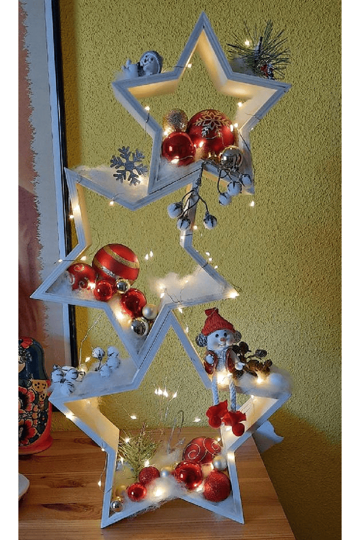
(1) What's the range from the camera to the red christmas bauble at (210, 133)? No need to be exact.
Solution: ~0.96 m
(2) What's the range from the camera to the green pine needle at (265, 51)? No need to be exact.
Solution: ~0.97 m
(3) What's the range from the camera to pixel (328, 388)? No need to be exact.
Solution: ~1.25 m
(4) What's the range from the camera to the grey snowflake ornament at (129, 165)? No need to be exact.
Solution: ~0.97 m
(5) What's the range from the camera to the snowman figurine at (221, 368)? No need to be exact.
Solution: ~1.00 m
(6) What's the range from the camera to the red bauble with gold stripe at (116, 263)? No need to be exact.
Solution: ~0.99 m
